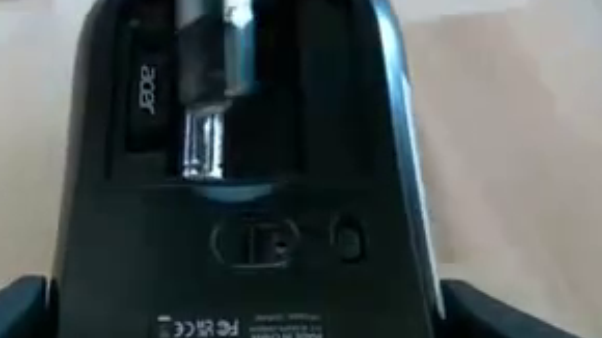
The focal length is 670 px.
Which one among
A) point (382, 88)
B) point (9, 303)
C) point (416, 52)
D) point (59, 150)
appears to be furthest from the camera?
point (416, 52)

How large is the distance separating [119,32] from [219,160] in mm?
32

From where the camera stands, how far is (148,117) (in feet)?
0.354

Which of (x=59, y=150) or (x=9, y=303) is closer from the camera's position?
(x=9, y=303)

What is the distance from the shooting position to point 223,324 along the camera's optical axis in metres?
0.089

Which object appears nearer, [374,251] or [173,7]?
[374,251]

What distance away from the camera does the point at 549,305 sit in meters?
0.141

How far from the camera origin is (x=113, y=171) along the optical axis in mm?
102

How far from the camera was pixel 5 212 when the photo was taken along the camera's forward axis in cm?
13.4

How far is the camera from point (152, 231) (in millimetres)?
97

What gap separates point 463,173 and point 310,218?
0.231ft

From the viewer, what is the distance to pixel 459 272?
14.2 centimetres

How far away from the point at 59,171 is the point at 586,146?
4.80 inches

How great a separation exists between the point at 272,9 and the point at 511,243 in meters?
0.071

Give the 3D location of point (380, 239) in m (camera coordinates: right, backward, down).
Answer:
(0.011, -0.098, 0.010)

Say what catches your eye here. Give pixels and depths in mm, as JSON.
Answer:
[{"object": "battery", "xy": [212, 40], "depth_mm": 105}, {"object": "upturned Acer wireless mouse", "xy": [233, 314], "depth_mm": 90}]

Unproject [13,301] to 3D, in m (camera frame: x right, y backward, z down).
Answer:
(-0.040, -0.087, 0.018)

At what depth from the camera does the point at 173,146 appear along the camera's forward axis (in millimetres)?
105
